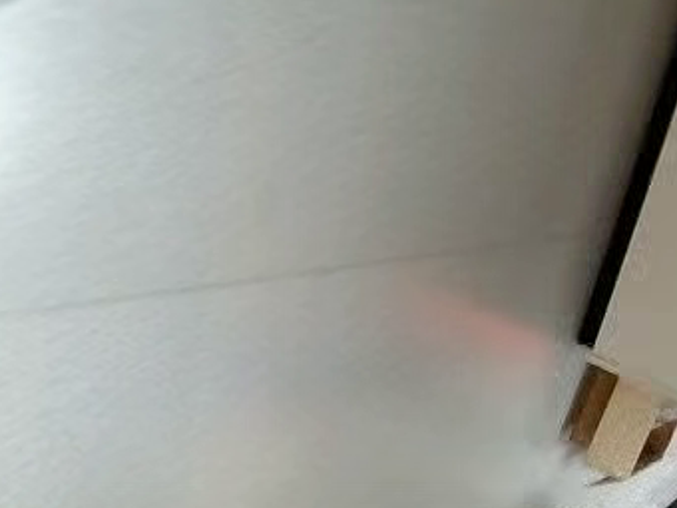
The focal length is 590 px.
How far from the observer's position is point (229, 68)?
0.522 m

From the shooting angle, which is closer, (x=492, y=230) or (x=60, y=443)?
(x=60, y=443)

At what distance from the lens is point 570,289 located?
105.0 cm

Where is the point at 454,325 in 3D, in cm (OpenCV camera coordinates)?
(16.1, 10.3, 85.0)

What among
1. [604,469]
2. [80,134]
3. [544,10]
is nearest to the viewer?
[80,134]

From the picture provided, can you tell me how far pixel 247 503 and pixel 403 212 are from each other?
0.386m

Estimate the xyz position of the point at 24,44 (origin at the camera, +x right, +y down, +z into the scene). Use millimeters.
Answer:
(-223, -148, 411)

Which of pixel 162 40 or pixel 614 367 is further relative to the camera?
pixel 614 367

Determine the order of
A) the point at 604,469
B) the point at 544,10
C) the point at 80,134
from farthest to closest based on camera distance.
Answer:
the point at 604,469
the point at 544,10
the point at 80,134

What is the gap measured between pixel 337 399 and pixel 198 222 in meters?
0.309

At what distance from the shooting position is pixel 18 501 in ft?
1.579

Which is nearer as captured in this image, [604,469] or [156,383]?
[156,383]

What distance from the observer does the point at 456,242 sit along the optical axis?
2.633 ft

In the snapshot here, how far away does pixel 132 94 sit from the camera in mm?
470

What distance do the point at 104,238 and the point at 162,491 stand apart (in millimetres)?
276

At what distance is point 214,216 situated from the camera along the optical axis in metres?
0.546

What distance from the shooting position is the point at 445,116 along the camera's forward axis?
2.368 ft

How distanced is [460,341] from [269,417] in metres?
0.335

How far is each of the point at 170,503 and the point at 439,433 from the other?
0.448 meters

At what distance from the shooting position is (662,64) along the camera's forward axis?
1.039m

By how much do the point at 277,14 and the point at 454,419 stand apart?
642 millimetres

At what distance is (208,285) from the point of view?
560 mm

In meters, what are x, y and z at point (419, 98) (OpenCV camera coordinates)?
(0.088, -0.172, 0.686)
